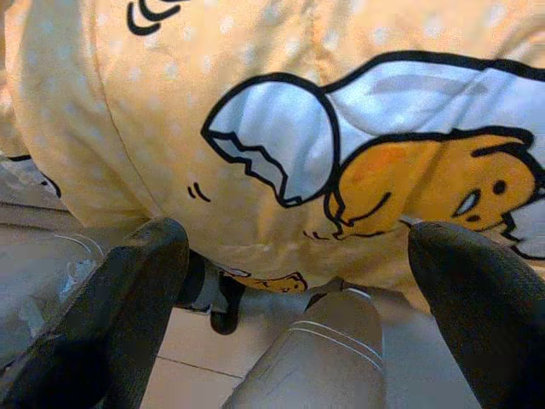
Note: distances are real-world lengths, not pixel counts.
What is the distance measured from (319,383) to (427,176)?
0.459ft

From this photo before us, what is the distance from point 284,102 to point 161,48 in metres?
0.088

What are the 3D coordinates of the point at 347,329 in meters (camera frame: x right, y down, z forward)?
(0.056, 0.096, 0.257)

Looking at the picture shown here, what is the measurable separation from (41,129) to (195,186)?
0.136 metres

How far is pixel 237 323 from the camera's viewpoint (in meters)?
0.730

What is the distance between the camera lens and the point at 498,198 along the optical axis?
0.218m

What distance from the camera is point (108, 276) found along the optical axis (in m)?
0.067

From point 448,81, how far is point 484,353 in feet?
0.507

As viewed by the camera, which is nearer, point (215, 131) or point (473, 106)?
point (473, 106)

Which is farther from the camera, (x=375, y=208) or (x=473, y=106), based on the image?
(x=375, y=208)

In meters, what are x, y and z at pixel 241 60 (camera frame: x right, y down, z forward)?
(-0.019, -0.084, 0.206)

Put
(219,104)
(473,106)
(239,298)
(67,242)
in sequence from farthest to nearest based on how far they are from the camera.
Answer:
(239,298), (67,242), (219,104), (473,106)

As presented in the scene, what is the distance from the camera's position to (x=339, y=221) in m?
0.279

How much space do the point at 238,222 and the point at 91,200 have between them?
0.487ft

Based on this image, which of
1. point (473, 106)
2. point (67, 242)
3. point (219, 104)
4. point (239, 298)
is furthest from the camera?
point (239, 298)

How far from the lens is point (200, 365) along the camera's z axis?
0.733 m

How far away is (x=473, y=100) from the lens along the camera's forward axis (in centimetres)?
18.3

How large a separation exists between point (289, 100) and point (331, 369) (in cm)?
16.4

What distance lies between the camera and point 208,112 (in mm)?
224

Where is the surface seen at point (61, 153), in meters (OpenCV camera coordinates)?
(-0.178, -0.040, 0.287)

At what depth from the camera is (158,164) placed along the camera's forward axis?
26.6 centimetres

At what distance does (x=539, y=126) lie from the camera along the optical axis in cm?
18.0

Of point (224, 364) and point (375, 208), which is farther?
point (224, 364)
